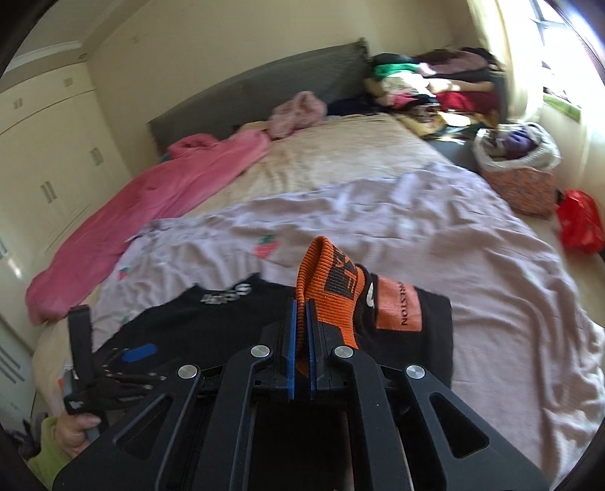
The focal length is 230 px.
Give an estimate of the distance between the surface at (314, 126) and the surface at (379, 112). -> ~0.46 m
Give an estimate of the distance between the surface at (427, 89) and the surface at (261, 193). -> ~1.29 m
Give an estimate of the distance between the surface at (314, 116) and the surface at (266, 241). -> ~1.31 m
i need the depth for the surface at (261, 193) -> ~0.76 m
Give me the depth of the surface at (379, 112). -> ~1.29 m
